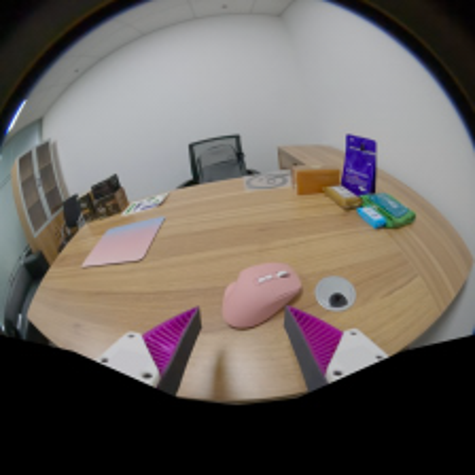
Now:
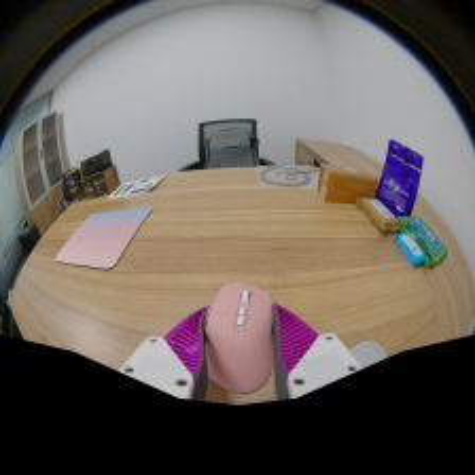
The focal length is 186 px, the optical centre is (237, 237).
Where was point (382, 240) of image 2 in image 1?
[346, 214]
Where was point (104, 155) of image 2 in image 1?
[114, 179]
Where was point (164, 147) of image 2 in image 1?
[158, 169]
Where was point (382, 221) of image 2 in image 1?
[343, 200]
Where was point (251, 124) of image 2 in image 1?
[235, 139]
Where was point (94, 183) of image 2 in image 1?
[106, 204]
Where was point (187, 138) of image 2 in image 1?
[179, 159]
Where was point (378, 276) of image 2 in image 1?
[340, 237]
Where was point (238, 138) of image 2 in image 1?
[225, 154]
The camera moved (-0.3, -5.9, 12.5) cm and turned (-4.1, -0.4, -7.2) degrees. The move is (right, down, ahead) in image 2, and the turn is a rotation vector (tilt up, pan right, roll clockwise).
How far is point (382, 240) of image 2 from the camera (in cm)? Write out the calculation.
Match in image 1: (346, 214)
Lens distortion: too large to triangulate
Estimated depth ≈ 28.4 cm
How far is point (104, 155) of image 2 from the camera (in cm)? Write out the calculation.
Match in image 1: (114, 179)
Lens distortion: too large to triangulate
Estimated depth ≈ 50.8 cm
